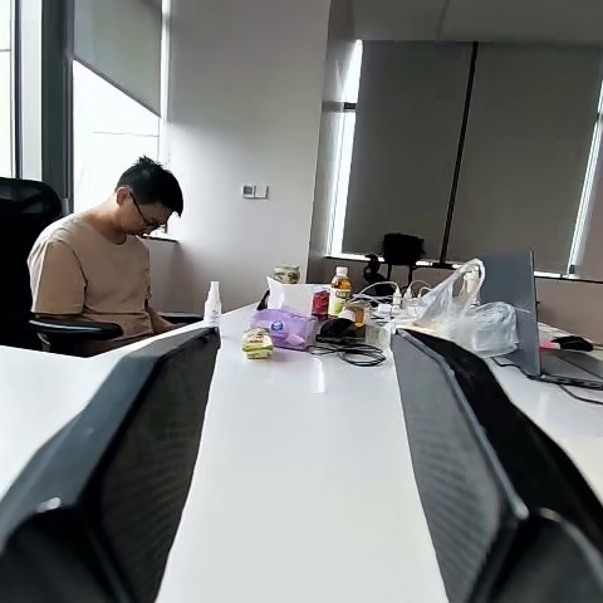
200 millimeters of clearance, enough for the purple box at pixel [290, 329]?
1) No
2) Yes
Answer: 2
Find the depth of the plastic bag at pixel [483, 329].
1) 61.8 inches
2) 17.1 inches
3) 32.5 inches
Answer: 3
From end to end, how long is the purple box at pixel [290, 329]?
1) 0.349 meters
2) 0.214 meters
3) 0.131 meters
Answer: 3
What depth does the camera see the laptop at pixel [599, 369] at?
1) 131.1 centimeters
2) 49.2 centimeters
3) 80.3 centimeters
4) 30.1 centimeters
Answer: 3
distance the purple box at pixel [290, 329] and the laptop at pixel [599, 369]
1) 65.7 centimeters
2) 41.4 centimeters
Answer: 1
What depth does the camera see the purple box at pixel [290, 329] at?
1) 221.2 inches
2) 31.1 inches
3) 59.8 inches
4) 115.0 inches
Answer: 2
